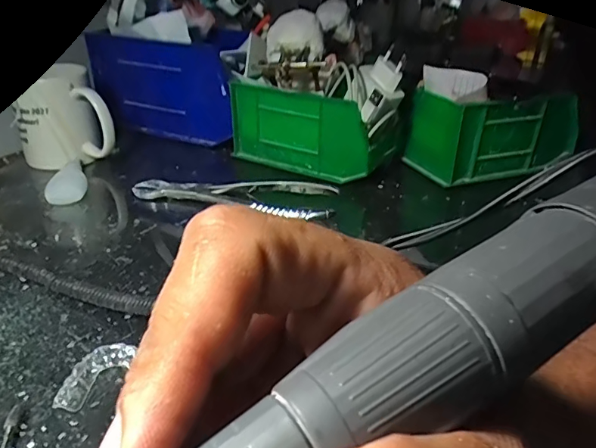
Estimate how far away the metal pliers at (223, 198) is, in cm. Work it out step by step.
Edges: (133, 185), (334, 210)
Actual span across the view: about 19.1 cm
Apparent span = sqrt((334 - 133)^2 + (210 - 185)^2) = 203 px
Focal length: about 480 px
Depth = focal length * actual span / apparent span = 480 * 19.1 / 203 = 45.2 cm
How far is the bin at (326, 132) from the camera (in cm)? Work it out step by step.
Edges: (230, 106), (400, 141)
Actual span across the view: about 19.1 cm
Apparent span = sqrt((400 - 230)^2 + (141 - 106)^2) = 174 px
Depth = focal length * actual span / apparent span = 480 * 19.1 / 174 = 52.7 cm
